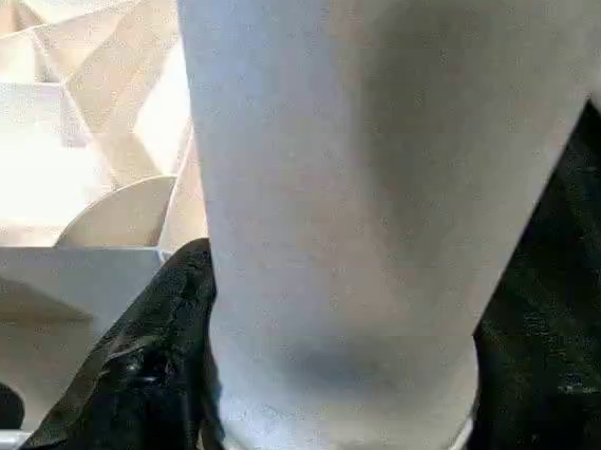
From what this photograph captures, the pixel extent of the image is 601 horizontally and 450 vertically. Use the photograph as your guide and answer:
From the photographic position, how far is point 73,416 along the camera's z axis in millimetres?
64

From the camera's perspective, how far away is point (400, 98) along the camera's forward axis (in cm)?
4.3

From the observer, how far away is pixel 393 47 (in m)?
0.040

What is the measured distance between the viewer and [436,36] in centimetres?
3.9

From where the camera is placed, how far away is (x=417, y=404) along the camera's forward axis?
7.6 cm

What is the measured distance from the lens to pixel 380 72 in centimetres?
4.2

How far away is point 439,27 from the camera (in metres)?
0.039

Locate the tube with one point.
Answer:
[349,192]

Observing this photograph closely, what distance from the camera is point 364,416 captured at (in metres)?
0.076
